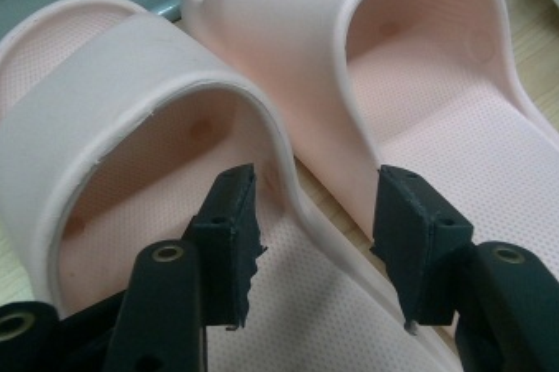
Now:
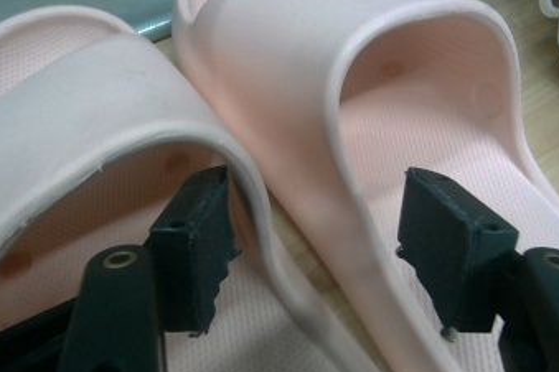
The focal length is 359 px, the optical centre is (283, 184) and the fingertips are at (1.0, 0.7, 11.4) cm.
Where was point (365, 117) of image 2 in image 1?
[369, 74]
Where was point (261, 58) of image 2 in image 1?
[272, 21]
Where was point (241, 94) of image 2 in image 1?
[255, 59]
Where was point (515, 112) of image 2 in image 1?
[506, 54]
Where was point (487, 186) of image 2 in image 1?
[486, 125]
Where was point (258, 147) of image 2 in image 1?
[277, 102]
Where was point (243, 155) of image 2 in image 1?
[268, 105]
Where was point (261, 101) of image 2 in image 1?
[274, 61]
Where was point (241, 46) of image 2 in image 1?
[252, 14]
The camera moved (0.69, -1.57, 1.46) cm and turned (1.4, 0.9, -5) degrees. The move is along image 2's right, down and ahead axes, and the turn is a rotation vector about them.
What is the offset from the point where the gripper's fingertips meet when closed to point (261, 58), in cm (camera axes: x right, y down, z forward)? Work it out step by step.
Same point in image 1: (272, 21)
Lens distortion: small
Without the rotation = (272, 21) rotated by (-1.4, -0.9, 5) degrees = (280, 31)
Parallax in y = 31 - 58 = -27 px
Pixels from centre = 31 - 184 = -153 px
Depth = (focal length · move down - pixels from centre · move ahead) / parallax = (359 · (-1.57) - (-153) · 1.46) / (-27) = (-563.63 - (-223.38)) / (-27) = -340.25 / (-27) = 12.6 cm
Right of the camera = (x - centre x) · depth / focal length = (261 - 283) · 12.6 / 359 = -0.8 cm
Down from the camera = (y - centre y) · depth / focal length = (58 - 184) · 12.6 / 359 = -4.4 cm
From the fingertips = (right, down, depth) - fingertips = (-0.8, -4.4, 12.6) - (1.0, 0.7, 11.4) = (-1.8, -5.1, 1.2) cm
Would closing now pinch that exact spot? no
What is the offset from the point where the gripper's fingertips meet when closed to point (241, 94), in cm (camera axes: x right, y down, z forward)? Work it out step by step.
Same point in image 1: (255, 59)
Lens distortion: small
Without the rotation = (255, 59) rotated by (-1.4, -0.9, 5) degrees = (260, 66)
Parallax in y = 66 - 94 = -28 px
Pixels from centre = 66 - 184 = -118 px
Depth = (focal length · move down - pixels from centre · move ahead) / parallax = (359 · (-1.57) - (-118) · 1.46) / (-28) = (-563.63 - (-172.28)) / (-28) = -391.35 / (-28) = 14.0 cm
Right of the camera = (x - centre x) · depth / focal length = (241 - 283) · 14.0 / 359 = -1.6 cm
Down from the camera = (y - centre y) · depth / focal length = (94 - 184) · 14.0 / 359 = -3.5 cm
From the fingertips = (right, down, depth) - fingertips = (-1.6, -3.5, 14.0) - (1.0, 0.7, 11.4) = (-2.6, -4.2, 2.6) cm
Would closing now pinch that exact spot? no
